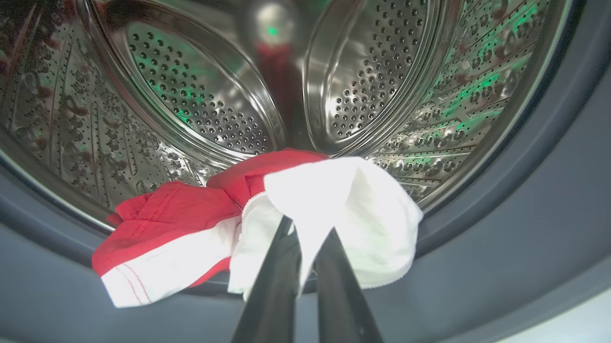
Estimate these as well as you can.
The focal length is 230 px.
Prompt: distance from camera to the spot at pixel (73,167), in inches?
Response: 9.8 inches

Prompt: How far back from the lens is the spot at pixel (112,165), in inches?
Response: 11.3 inches

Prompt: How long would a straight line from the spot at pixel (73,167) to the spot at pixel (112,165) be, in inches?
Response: 1.7 inches

